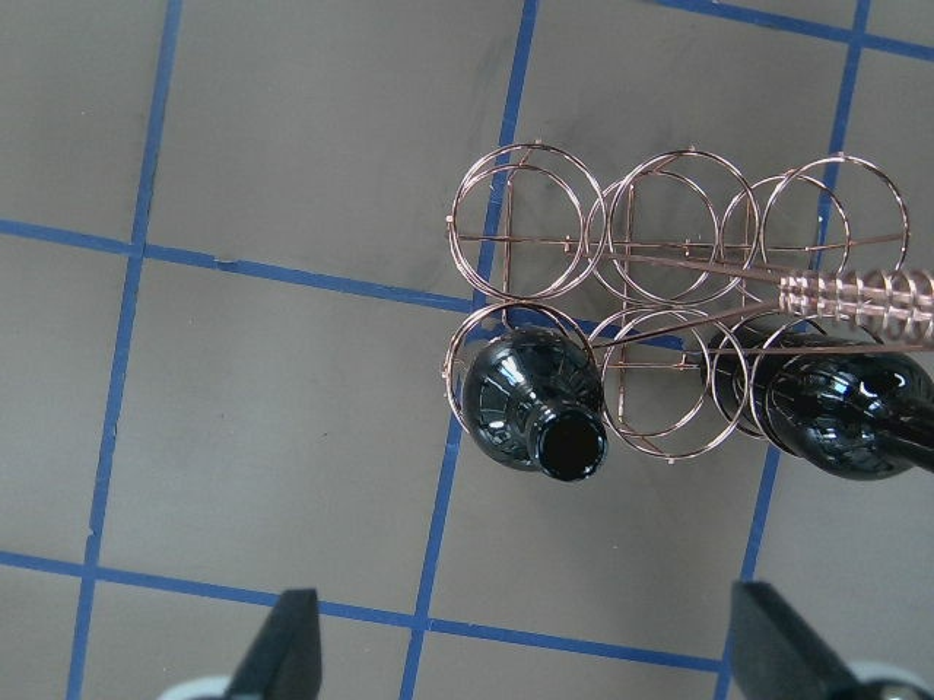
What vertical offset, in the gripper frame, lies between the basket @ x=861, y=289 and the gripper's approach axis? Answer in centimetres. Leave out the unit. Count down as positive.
-7.3
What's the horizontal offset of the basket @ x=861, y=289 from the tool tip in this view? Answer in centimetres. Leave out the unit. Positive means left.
-8.9
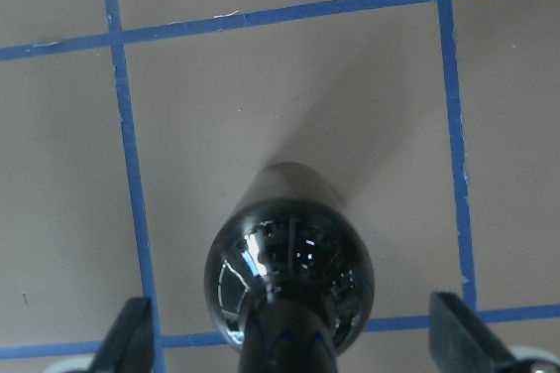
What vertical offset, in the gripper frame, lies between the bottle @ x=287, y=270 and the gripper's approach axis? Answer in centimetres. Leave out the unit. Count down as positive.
-0.7
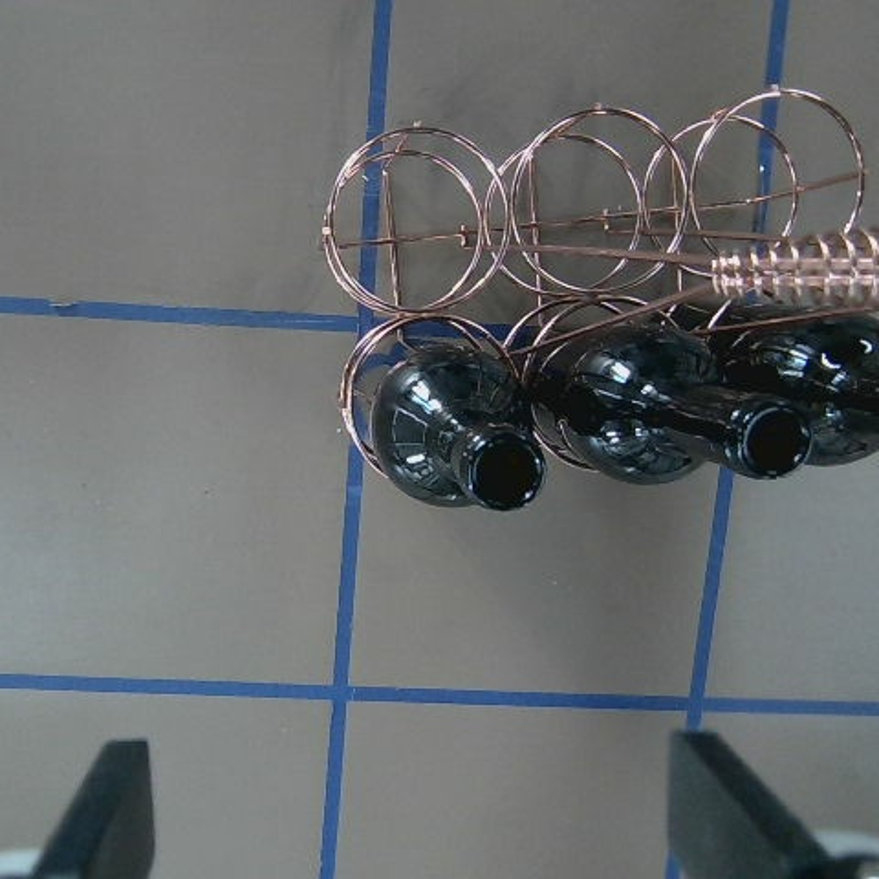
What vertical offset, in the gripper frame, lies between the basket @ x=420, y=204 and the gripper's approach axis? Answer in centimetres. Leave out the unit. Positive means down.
-16.6
